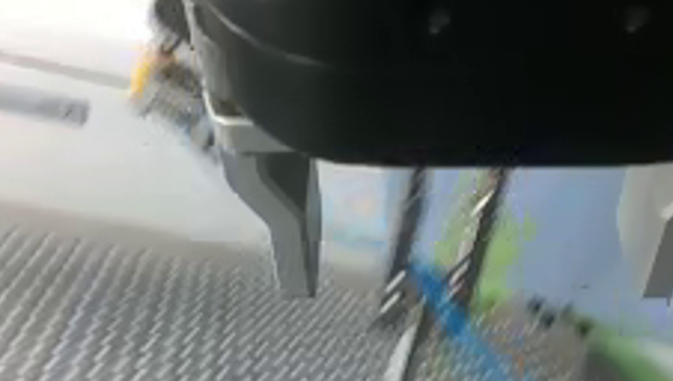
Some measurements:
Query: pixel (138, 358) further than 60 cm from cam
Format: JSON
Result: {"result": false}
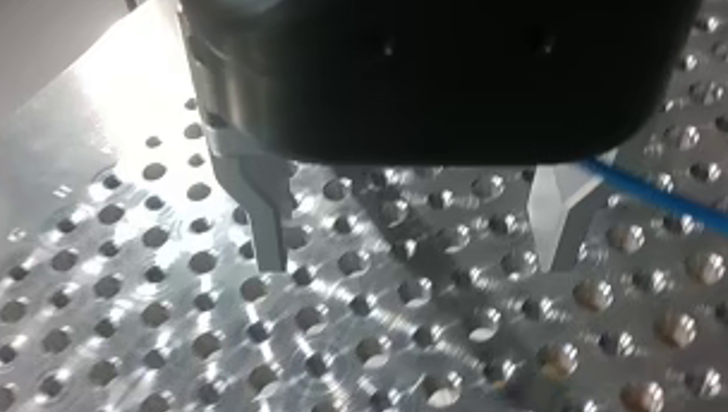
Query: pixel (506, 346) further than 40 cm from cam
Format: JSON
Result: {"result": false}
